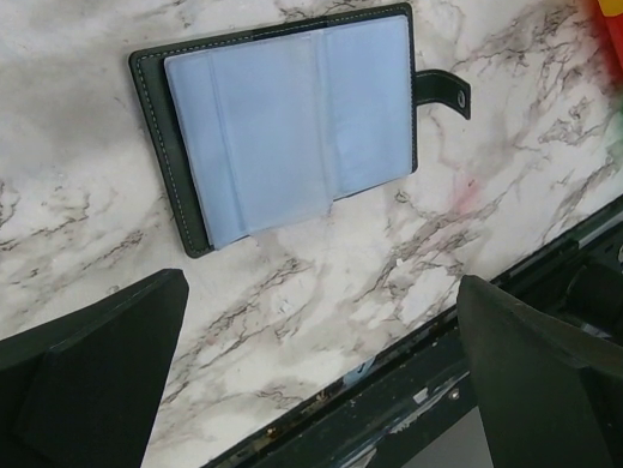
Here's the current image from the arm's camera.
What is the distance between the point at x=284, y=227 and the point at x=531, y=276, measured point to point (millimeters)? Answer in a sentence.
The straight-line distance between the point at x=284, y=227 and the point at x=531, y=276 is 284mm.
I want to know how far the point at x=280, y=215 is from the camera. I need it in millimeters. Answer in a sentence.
The distance from the camera to the point at x=280, y=215 comes out to 259mm.
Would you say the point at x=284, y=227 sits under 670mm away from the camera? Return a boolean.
true
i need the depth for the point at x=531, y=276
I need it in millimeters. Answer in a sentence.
As far as I can tell, the point at x=531, y=276 is 442mm from the camera.
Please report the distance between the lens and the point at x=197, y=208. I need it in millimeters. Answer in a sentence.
The photo places the point at x=197, y=208 at a depth of 238mm.
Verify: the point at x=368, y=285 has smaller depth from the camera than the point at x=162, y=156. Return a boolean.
false
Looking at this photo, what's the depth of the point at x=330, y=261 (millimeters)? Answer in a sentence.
The z-distance from the camera to the point at x=330, y=261 is 308mm.
